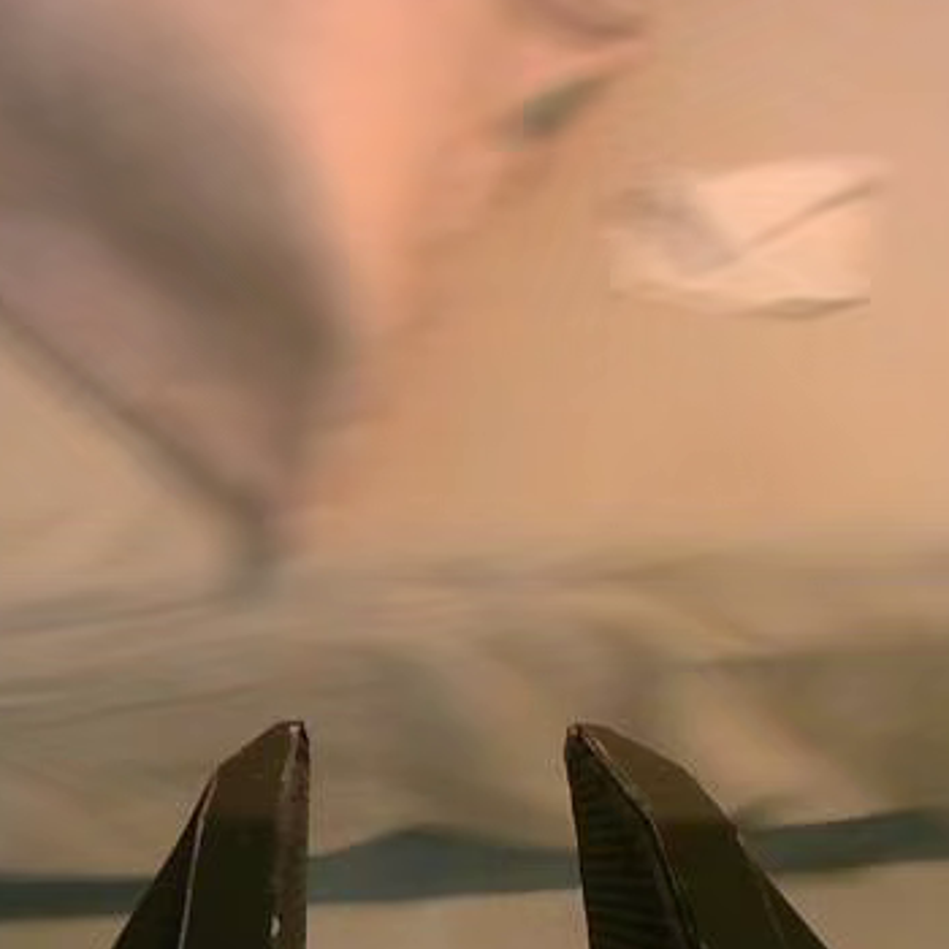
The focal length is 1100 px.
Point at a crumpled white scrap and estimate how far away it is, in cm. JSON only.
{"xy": [752, 237], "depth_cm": 44.4}
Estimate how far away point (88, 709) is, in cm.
40.5
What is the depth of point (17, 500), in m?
0.38
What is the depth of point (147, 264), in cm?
35.3
